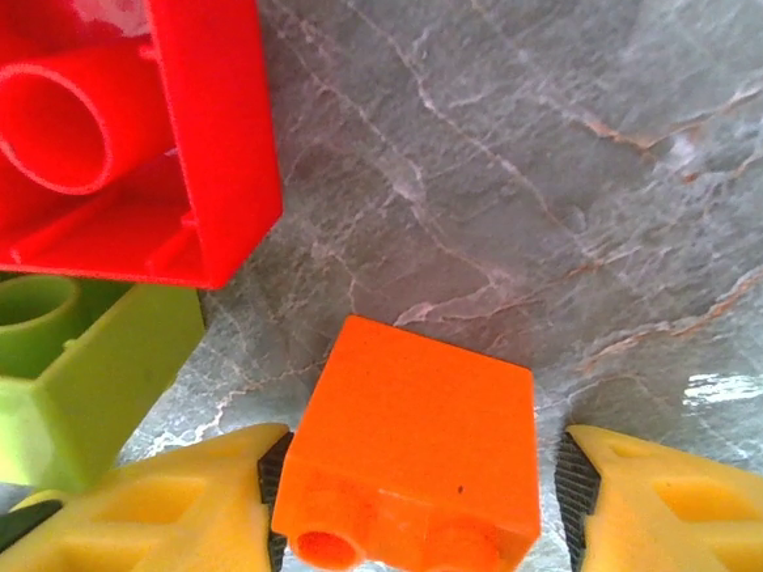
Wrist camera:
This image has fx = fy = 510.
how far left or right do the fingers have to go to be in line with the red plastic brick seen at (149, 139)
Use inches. 1.1 to the left
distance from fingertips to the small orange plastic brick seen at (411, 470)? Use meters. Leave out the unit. 0.029
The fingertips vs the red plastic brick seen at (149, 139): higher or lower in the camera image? lower
